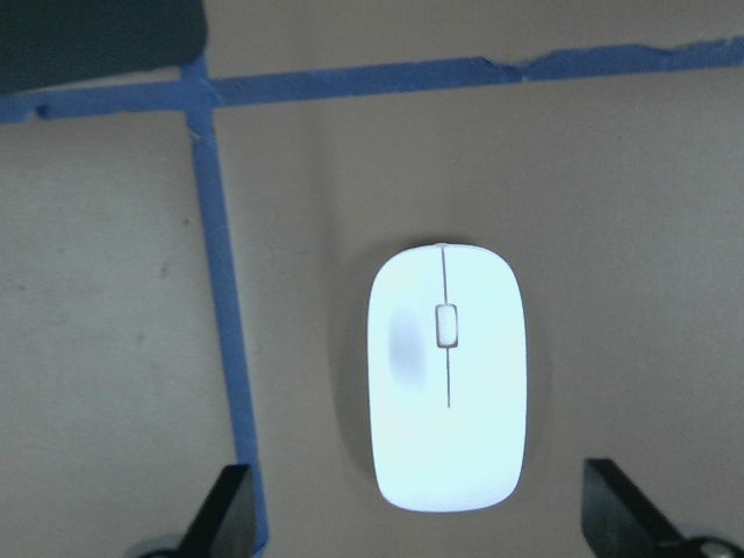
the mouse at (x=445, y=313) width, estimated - 5.7 centimeters
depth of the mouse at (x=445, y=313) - 19.4 centimeters
